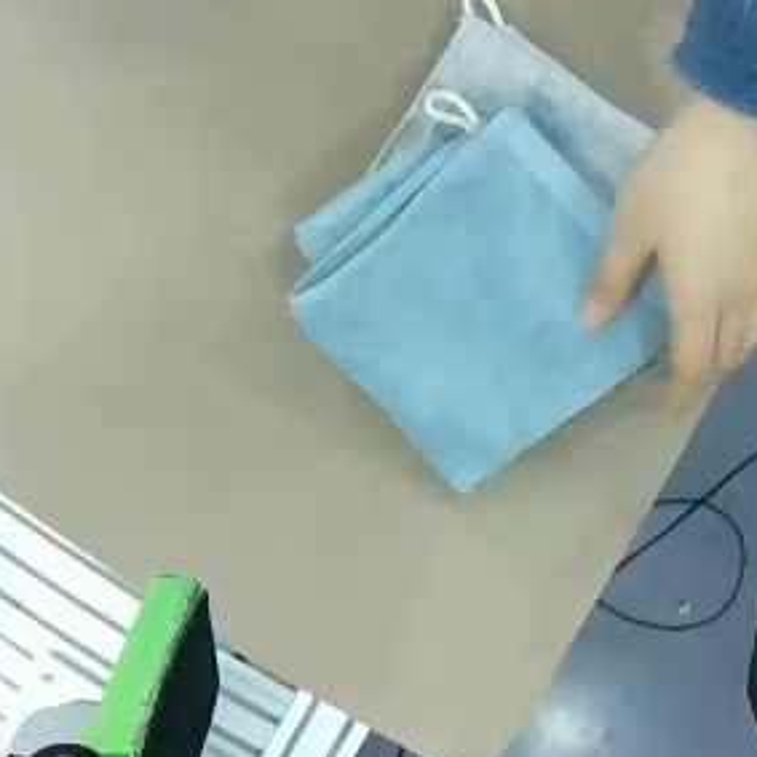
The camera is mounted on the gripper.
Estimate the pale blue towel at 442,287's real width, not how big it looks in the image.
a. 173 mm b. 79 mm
a
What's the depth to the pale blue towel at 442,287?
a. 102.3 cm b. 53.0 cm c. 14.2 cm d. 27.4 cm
b
